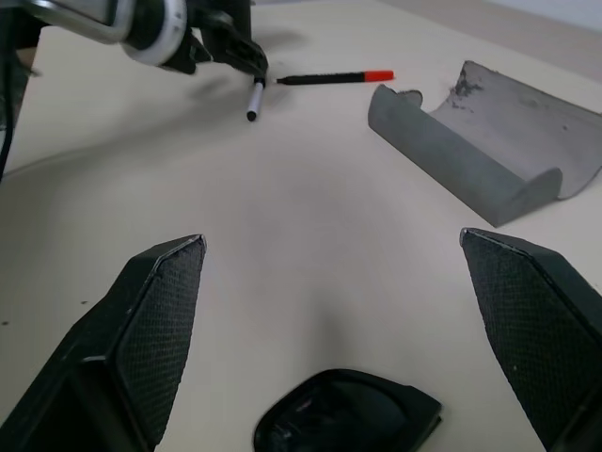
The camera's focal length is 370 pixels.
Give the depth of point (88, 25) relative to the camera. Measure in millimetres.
245mm.
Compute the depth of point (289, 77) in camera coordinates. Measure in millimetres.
388mm.
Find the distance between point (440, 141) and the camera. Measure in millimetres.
257mm.
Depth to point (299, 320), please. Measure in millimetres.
179mm.
